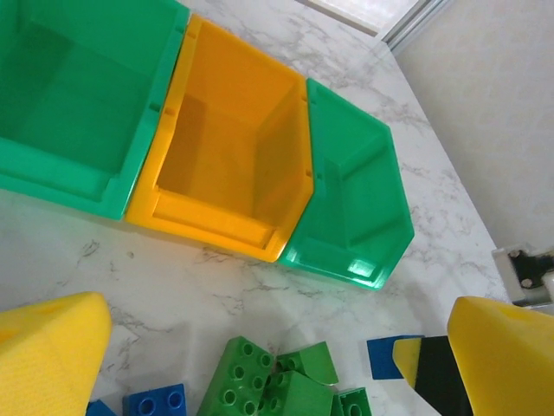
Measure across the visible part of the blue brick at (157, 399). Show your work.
Real size ~ 3.5 cm
Opposite edges: (123, 399), (185, 399)
Apparent size = 185 - 123 = 62 px
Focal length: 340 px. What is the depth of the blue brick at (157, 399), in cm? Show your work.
Depth = focal length * real size / apparent size = 340 * 3.5 / 62 = 19.2 cm
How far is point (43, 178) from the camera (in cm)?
20.1
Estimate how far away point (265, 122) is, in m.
0.360
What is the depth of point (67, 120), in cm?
25.9
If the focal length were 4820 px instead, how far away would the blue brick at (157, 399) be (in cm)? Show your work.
Depth = focal length * real size / apparent size = 4820 * 3.5 / 62 = 272.1 cm
